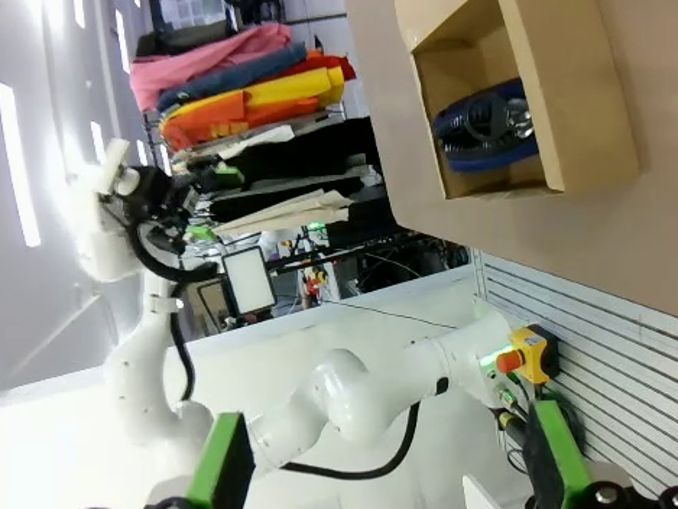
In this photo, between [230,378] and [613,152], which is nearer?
[613,152]

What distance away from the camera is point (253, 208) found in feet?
7.11

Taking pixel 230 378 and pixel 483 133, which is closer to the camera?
pixel 483 133

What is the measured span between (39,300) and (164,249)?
2740mm

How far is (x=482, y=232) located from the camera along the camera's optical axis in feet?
2.38

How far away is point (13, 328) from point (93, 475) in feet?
3.71

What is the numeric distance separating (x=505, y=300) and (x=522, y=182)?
50.1 centimetres

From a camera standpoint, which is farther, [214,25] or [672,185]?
[214,25]

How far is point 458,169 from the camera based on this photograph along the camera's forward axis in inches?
21.00

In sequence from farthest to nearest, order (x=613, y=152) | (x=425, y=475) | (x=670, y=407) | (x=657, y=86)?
1. (x=425, y=475)
2. (x=670, y=407)
3. (x=613, y=152)
4. (x=657, y=86)

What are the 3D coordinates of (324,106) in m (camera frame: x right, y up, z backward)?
(-0.065, 0.612, -2.108)

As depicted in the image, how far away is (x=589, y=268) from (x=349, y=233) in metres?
2.43

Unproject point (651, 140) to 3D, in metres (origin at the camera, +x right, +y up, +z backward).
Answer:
(0.248, 0.093, -0.360)

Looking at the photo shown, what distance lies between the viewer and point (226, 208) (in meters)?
2.14

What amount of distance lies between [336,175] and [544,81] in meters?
1.77

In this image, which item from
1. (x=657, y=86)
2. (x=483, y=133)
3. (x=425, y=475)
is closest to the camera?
(x=657, y=86)

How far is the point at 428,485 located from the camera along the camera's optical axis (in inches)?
86.88

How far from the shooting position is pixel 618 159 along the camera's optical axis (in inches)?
14.99

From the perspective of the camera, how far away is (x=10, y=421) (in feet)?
5.89

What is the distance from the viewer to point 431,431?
2139 millimetres

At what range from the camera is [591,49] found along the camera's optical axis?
371 mm

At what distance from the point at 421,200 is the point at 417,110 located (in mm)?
173

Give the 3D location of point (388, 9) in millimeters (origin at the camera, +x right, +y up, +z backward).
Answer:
(78, 422, -830)
